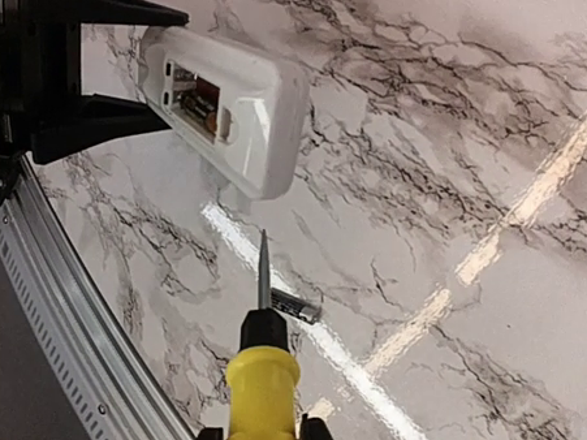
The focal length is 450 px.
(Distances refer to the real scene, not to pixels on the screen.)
The vector from the spot at pixel (116,434) to the spot at pixel (560,86) has a length of 0.453m.
From where the picture was taken, the spot at pixel (353,158) is about 0.282m away.
The distance between the camera and the spot at pixel (577,216) comes out to 0.217m.
Of the spot at pixel (116,434) and the spot at pixel (414,212), the lower depth value goes to the spot at pixel (414,212).
The 3D distance between the spot at pixel (577,216) and the spot at pixel (562,4) comes to 0.128m.
The spot at pixel (562,4) appears at a camera distance of 0.220m.
